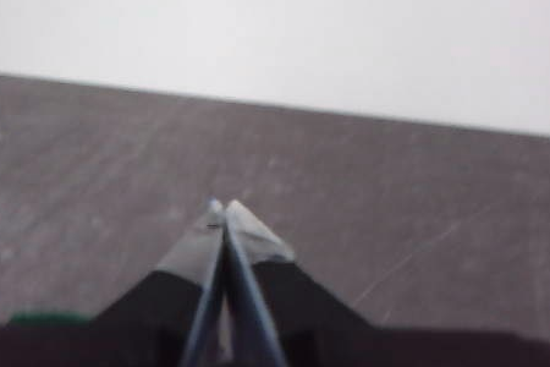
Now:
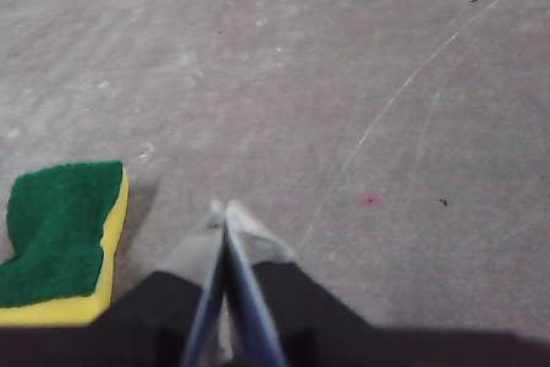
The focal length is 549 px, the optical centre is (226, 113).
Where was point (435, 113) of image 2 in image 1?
hidden
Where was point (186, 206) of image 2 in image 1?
out of view
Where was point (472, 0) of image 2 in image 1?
[427, 224]
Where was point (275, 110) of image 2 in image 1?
hidden
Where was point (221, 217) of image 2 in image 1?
on the gripper
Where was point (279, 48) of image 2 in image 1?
hidden
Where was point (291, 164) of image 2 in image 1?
hidden
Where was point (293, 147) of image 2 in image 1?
hidden
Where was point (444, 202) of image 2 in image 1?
out of view
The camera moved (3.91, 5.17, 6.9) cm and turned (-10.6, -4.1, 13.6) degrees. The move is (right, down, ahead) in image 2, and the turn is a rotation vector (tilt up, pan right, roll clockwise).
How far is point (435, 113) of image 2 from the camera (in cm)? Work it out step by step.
Match in image 1: hidden, so can't triangulate
Depth ≈ 35.8 cm
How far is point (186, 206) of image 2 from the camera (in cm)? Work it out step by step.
Match in image 1: out of view, so can't triangulate
Depth ≈ 33.3 cm
